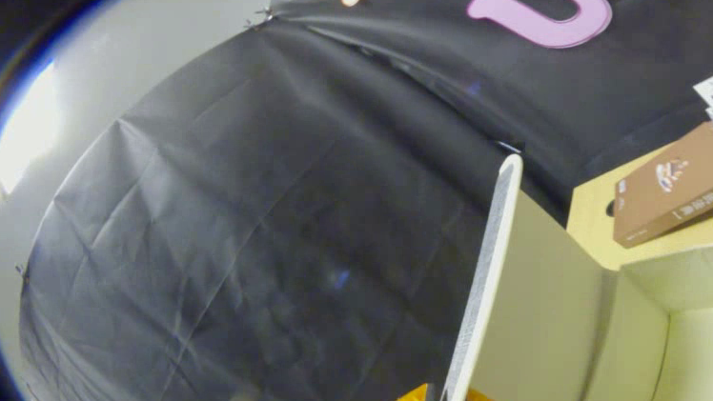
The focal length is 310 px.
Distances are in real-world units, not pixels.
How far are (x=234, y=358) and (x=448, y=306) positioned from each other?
50.7 centimetres

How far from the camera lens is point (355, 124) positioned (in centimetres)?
81.7

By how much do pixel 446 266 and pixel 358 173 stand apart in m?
0.332

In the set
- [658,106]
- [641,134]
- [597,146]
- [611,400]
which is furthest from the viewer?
[597,146]

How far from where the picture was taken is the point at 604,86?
58.9cm

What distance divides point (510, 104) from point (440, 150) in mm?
268

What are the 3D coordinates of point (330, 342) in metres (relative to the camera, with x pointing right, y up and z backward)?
(-0.070, -0.327, -0.588)

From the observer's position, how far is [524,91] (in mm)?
750

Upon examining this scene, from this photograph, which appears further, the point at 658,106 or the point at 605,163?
the point at 605,163

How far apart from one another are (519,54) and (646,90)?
0.361 m

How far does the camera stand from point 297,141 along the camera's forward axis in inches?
30.12

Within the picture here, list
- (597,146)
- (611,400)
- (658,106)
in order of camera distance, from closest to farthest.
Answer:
(611,400), (658,106), (597,146)

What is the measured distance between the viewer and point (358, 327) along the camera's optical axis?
613mm

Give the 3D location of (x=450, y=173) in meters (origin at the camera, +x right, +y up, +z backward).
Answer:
(0.249, 0.088, -0.824)

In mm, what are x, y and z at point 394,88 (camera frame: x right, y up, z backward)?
(84, 376, -856)

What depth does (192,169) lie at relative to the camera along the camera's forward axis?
677 mm

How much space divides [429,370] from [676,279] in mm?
564

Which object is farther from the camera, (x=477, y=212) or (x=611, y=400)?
(x=477, y=212)

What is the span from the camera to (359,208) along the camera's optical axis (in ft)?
2.381

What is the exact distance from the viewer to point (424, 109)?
0.846 m

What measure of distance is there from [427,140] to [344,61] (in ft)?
1.292

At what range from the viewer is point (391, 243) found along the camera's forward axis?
2.314 feet
